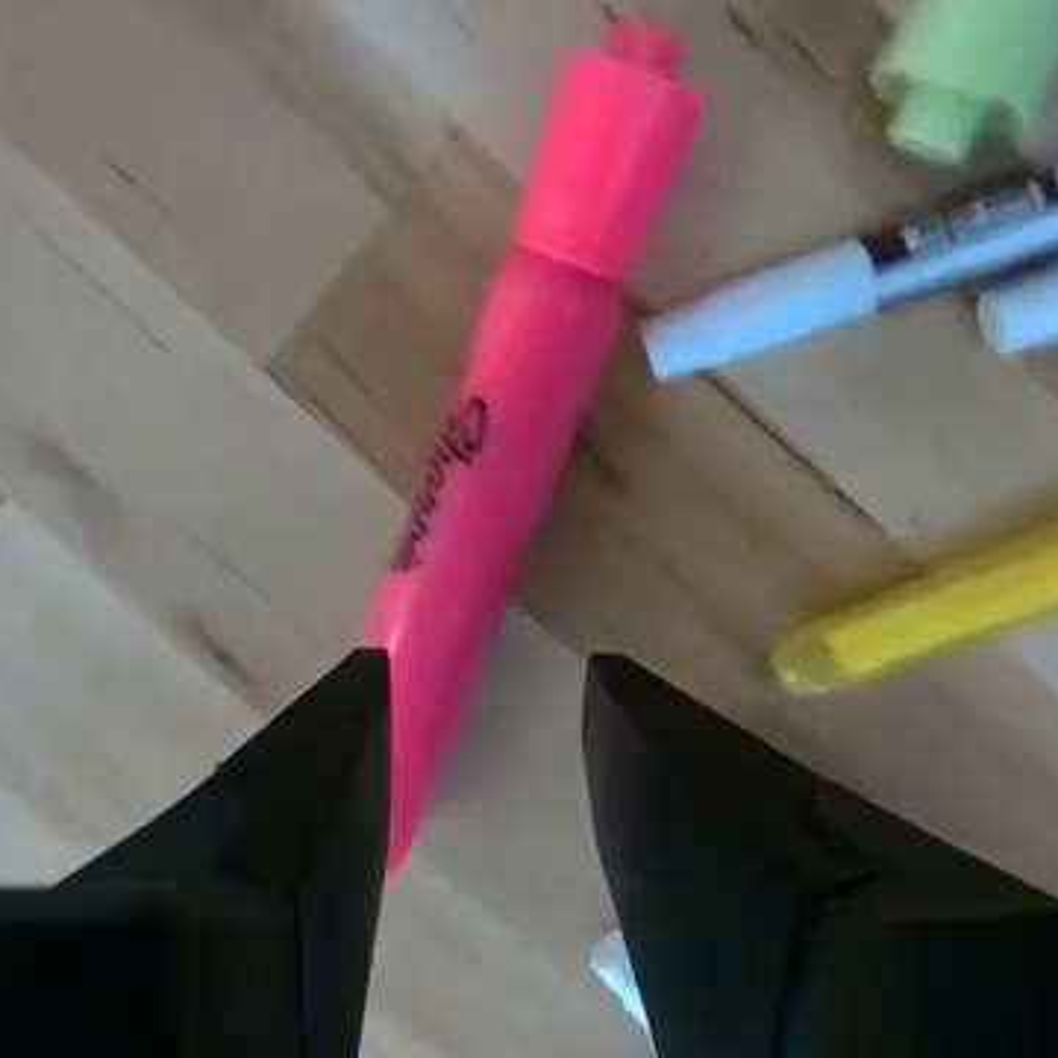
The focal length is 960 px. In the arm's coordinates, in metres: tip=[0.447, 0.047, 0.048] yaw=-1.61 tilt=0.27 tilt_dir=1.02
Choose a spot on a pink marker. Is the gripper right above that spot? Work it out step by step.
Pink marker: at (501, 442)
Spot straight below the gripper: (542, 617)
Error right in the picture ≈ -0.003 m
Error up in the picture ≈ 0.028 m
Picture right, in the arm's axes = (cos(yaw), sin(yaw)) = (cos(-1.61), sin(-1.61)) = (-0.039, -0.999)
Picture up, in the arm's axes = (-sin(yaw), cos(yaw)) = (0.999, -0.039)
Move = error right · picture right + error up · picture up = -0.003 · (-0.039, -0.999) + 0.028 · (0.999, -0.039) = (0.028, 0.002) m
Target = tip + move = (0.447, 0.047) + (0.028, 0.002) = (0.475, 0.049) m
Distance to move = √(0.028² + 0.002²) = 0.028 m
Lined up (within 0.02 m)? 0.028 ≥ 0.02, so no
